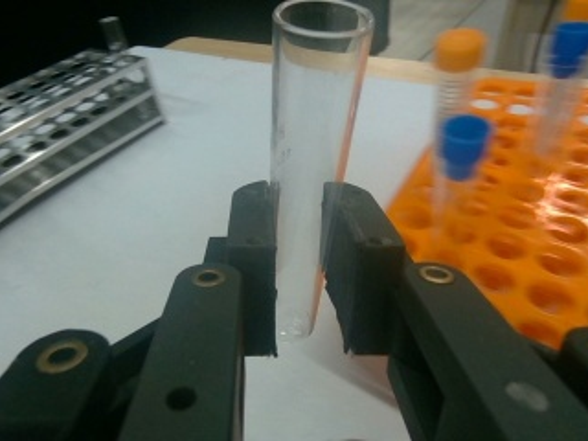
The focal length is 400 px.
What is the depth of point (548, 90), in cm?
21.9
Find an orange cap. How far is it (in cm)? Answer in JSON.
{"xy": [460, 43], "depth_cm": 17.4}
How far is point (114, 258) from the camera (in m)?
0.297
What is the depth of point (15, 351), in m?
0.249
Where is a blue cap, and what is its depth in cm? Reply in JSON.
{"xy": [465, 131], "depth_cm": 13.6}
